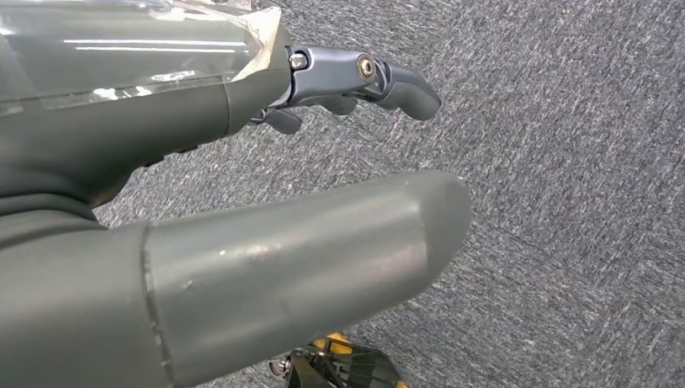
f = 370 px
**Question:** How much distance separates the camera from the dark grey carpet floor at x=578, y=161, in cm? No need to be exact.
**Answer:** 41 cm, roughly.

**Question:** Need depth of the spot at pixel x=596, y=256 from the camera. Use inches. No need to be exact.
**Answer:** 15 in, roughly.

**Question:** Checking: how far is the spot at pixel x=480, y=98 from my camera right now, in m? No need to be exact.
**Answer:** It's roughly 0.43 m from the lens.

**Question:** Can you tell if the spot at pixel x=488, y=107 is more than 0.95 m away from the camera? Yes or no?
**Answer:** no

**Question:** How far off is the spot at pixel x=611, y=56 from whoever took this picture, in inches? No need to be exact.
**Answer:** 16 in or so.

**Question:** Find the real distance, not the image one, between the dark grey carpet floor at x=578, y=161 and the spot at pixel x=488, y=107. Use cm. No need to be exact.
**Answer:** approx 12 cm

